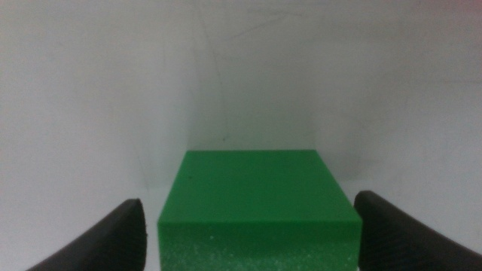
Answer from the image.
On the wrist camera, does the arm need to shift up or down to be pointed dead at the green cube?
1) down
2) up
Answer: 2)
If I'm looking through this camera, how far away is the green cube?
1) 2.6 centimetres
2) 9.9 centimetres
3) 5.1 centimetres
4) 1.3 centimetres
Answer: 2)
